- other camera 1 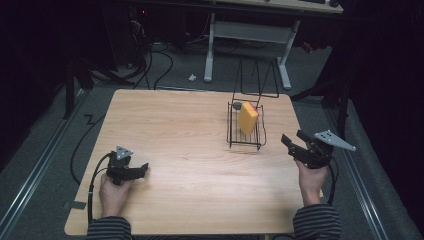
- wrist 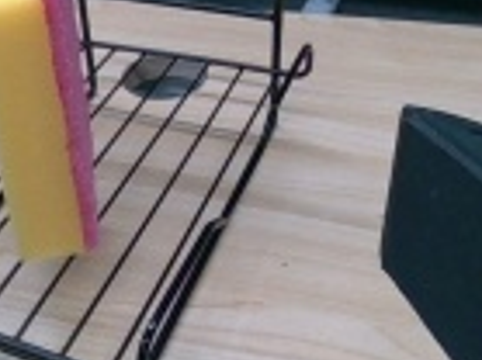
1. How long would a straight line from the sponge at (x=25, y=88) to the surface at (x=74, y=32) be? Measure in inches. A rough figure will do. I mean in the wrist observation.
1
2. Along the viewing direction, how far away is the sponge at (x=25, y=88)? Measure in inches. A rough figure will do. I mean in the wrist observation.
9
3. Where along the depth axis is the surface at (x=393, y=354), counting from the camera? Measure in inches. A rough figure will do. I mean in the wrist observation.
11
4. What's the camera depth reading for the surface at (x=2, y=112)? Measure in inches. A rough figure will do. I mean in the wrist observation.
9
